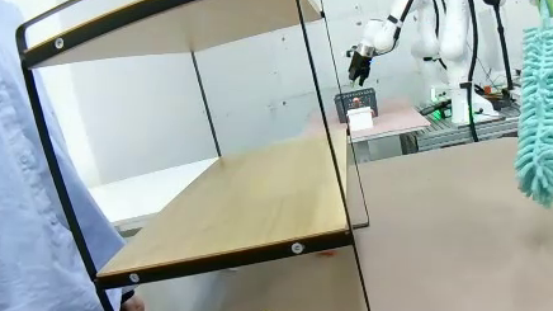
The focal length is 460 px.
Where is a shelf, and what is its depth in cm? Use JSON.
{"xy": [241, 205], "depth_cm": 41.5}
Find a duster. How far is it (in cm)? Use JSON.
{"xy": [544, 109], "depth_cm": 53.2}
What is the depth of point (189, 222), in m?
0.399
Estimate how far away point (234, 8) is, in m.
0.321
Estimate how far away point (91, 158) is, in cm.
180.5
